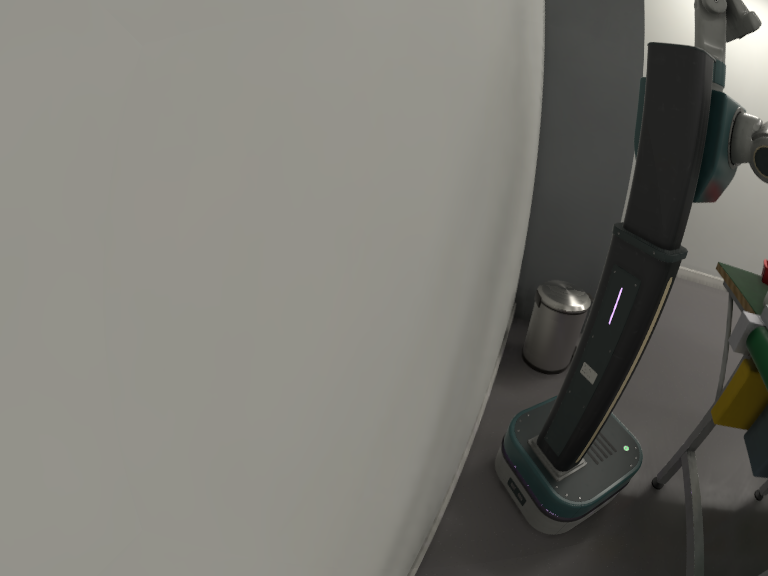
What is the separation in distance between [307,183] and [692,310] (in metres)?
2.854

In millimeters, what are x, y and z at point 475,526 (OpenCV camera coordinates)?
(287, 747, 924)

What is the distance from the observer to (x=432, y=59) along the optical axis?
0.485 ft

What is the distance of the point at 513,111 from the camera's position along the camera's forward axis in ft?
1.471

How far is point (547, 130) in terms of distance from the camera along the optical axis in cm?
137.5

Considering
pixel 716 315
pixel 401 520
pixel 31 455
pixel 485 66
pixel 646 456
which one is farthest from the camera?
pixel 716 315

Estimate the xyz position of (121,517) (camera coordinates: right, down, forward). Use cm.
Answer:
(-5.6, 4.9, 5.1)

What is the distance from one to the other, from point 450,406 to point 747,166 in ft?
10.312

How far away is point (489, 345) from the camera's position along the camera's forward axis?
0.836 metres

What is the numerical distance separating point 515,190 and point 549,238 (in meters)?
1.101

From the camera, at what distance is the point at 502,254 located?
633 mm

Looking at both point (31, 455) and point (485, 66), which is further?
point (485, 66)

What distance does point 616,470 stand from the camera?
801mm

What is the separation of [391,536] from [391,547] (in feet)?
0.150

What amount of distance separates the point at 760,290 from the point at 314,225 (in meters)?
1.351

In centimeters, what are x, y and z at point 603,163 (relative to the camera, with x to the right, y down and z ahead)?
(97.8, -55.5, 132.1)

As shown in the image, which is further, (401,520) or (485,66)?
(401,520)

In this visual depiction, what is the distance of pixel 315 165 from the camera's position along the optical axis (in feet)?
0.304

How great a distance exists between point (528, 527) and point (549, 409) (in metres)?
0.400

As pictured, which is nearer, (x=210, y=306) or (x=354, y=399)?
(x=210, y=306)

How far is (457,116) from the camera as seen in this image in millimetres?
202

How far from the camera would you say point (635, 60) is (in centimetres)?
102.9

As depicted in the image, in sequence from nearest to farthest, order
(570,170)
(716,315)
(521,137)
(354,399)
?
(354,399) < (521,137) < (570,170) < (716,315)
